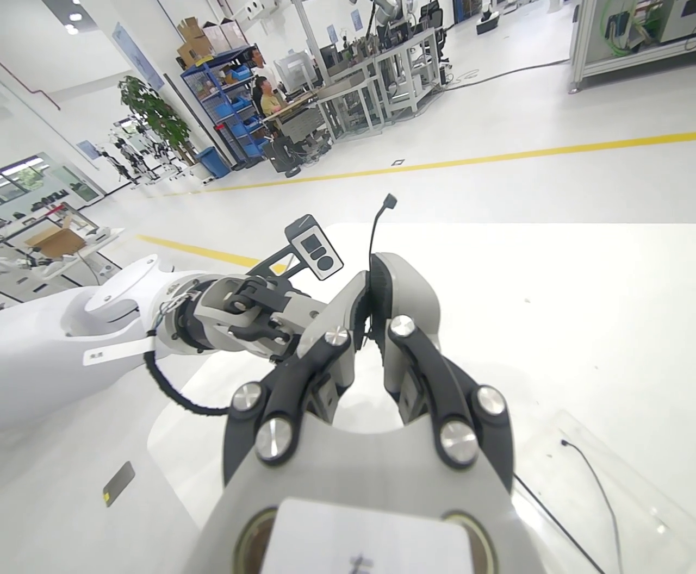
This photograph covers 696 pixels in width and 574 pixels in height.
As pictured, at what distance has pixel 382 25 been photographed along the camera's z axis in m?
3.22

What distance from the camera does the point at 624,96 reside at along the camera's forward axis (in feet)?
6.39

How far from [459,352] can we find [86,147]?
770.6 cm

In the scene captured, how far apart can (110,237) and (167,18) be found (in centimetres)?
415.6

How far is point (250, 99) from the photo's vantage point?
13.701 ft

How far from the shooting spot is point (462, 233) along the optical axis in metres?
0.50

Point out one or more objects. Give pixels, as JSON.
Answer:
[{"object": "zip tie", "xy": [373, 233]}, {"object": "spare tie", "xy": [595, 477]}, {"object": "clear tray", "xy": [641, 490]}]

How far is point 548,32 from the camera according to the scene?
3.76 metres

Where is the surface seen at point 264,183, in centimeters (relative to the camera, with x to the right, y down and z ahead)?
(-162.3, -131.6, 375.2)

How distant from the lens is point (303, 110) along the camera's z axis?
374.0cm

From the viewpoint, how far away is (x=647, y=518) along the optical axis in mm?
187

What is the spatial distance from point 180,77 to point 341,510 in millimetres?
5926

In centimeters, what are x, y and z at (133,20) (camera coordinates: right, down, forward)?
(-341.4, -360.0, 347.0)

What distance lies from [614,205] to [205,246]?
350.5cm

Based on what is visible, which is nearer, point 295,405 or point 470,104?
point 295,405

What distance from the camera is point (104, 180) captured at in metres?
5.41

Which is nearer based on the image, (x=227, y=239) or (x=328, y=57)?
(x=227, y=239)

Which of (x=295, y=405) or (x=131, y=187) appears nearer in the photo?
(x=295, y=405)
